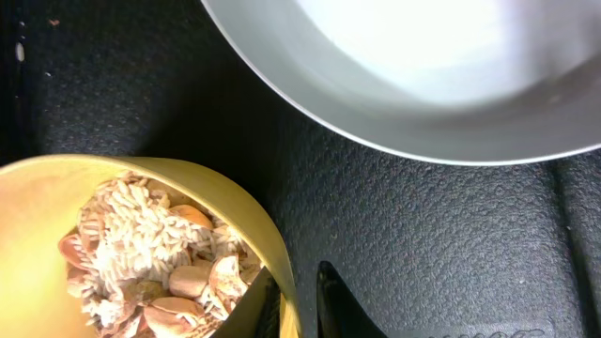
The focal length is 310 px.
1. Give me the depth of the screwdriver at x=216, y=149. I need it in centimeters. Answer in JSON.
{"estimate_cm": null}
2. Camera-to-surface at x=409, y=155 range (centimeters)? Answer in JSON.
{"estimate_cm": 9.1}
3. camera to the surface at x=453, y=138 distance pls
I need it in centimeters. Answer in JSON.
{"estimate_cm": 9.8}
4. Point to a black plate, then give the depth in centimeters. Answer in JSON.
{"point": null, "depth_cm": null}
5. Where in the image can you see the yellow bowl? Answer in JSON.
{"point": [38, 201]}
